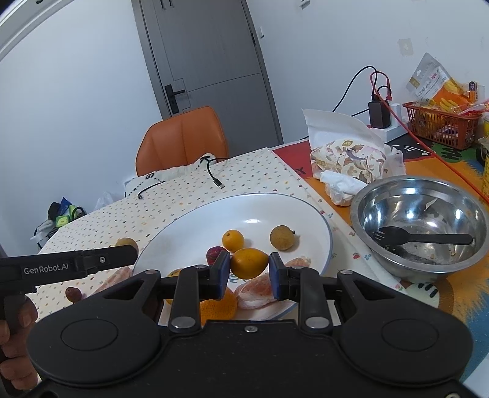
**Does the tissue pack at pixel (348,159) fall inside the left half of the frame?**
no

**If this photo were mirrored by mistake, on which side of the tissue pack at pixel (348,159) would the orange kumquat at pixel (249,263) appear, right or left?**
right

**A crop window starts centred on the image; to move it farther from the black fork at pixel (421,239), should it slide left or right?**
left

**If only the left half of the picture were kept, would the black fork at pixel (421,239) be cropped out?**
yes

